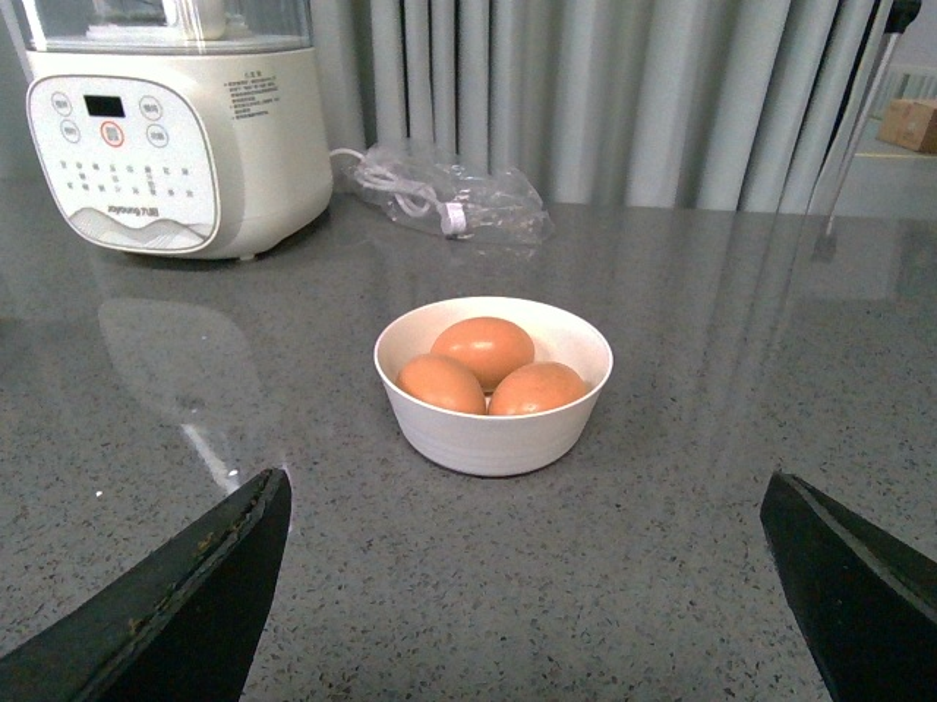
### need to line up on the big cream appliance, how much each way
Give it in m. Digits only. Positive means right and down.
(-0.220, -0.017)

### How far am I from the egg at 542,386, measured at the fingertips, in m? Digits only.
0.167

### How big is the gap between the gripper tips and the white bowl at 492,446, in m? Digits only.
0.156

### Find the depth of the big cream appliance. Give it in m. Digits only.
0.410

